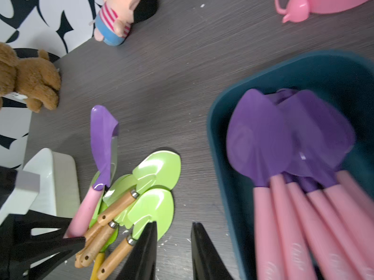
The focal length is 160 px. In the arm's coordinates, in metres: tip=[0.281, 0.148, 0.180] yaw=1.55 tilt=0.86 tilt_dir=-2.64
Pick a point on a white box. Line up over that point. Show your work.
White box: pixel (61, 173)
Spot straight below the gripper: (222, 208)
Error right in the picture: about -0.371 m
Error up in the picture: about 0.045 m
Picture right, in the arm's axes = (cos(yaw), sin(yaw)) = (cos(1.55), sin(1.55)) = (0.021, 1.000)
Picture up, in the arm's axes = (-sin(yaw), cos(yaw)) = (-1.000, 0.021)
Move = error right * picture right + error up * picture up = -0.371 * (0.021, 1.000) + 0.045 * (-1.000, 0.021) = (-0.053, -0.370) m
Goal = tip + move = (0.281, 0.148) + (-0.053, -0.370) = (0.228, -0.222) m
Distance to move = sqrt((-0.053)^2 + (-0.370)^2) = 0.374 m
Lined up to begin with (within 0.02 m)? 0.374 >= 0.02, so no
